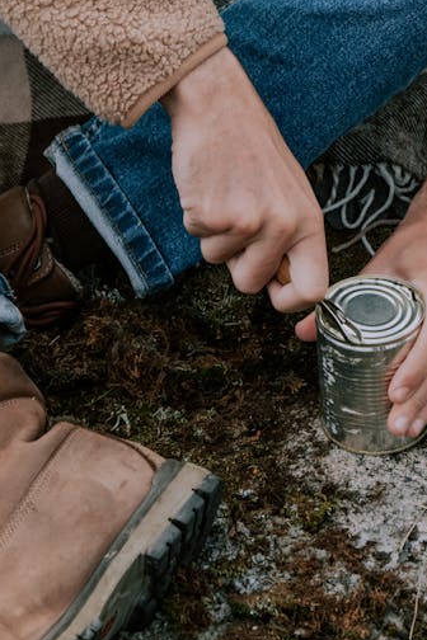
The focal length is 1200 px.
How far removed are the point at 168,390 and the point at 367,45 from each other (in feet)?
2.54

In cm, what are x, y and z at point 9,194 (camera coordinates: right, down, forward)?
(-40, -25, 240)

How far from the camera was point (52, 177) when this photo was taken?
2.39m

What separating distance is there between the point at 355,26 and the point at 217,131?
0.42 meters

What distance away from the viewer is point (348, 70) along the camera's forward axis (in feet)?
7.03

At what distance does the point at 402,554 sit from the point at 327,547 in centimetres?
13

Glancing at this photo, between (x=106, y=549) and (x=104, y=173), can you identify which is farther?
(x=104, y=173)

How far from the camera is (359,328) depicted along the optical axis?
79.4 inches

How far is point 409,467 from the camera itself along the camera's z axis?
7.16 ft

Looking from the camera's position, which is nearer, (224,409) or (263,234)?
(263,234)

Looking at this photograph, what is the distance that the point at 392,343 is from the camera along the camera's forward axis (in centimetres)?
200

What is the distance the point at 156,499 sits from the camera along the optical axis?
1861 millimetres

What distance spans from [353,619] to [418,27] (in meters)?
1.03

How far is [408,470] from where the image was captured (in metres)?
2.18

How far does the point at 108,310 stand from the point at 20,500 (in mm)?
698

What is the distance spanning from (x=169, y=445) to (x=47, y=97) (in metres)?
0.96

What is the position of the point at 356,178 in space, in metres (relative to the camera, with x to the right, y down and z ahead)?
(0.32, -0.32, 2.69)

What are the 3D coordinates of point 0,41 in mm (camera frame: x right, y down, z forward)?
(-485, -639, 2795)

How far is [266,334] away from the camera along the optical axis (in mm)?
2472

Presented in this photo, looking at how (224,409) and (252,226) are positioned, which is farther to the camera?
(224,409)

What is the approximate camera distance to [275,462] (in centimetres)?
222
